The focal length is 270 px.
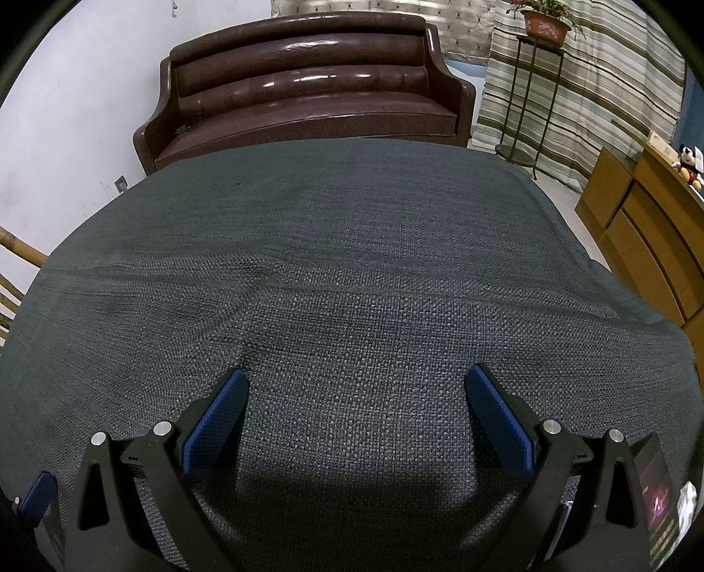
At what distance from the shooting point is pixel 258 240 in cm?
17.8

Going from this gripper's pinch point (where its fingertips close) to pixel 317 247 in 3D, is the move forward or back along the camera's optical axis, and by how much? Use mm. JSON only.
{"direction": "forward", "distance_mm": 43}

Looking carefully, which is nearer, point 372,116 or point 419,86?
point 372,116

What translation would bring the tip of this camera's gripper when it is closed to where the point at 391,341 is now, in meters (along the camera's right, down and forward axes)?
(0.014, -0.016, -0.010)

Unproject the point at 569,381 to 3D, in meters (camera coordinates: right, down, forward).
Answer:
(0.108, 0.043, 0.100)

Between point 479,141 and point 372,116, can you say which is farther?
point 479,141

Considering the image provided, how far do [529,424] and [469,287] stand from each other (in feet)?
0.307

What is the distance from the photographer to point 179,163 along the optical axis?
308 mm

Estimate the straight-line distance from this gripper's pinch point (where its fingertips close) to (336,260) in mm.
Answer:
68

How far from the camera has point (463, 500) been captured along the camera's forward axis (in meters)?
0.077

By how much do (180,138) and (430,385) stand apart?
1636 mm

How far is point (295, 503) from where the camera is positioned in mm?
79

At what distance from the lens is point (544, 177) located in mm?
1404

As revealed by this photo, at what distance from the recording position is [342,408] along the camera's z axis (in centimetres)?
10.2

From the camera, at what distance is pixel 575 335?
0.115 meters

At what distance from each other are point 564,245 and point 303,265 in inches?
9.46

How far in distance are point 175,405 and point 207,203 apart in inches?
7.67

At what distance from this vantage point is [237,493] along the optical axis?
78 millimetres

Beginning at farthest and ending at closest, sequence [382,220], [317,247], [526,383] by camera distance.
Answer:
[382,220]
[317,247]
[526,383]

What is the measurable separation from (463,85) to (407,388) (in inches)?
61.45

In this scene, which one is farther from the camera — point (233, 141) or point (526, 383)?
point (233, 141)

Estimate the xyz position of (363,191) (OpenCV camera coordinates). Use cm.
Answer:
(0.6, -9.0, 22.0)

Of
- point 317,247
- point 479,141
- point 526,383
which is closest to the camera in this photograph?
point 526,383

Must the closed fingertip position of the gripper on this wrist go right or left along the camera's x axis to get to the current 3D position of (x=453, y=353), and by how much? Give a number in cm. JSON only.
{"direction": "right", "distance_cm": 4.2}

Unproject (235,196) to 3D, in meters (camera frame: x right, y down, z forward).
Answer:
(-0.113, -0.093, 0.224)

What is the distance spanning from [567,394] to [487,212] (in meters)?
0.165

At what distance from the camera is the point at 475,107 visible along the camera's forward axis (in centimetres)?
148.3
